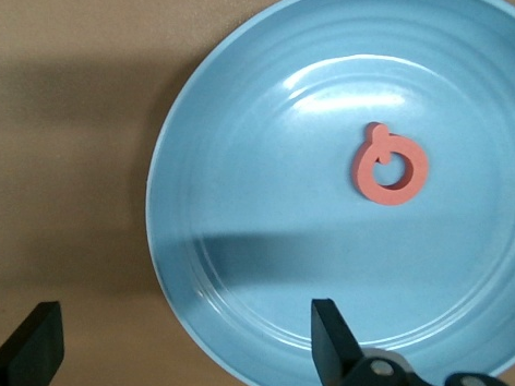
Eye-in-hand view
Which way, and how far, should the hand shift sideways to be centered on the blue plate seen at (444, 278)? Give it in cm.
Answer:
Right 12.5 centimetres
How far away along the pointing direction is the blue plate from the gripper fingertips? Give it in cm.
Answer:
Approx. 4.2 centimetres
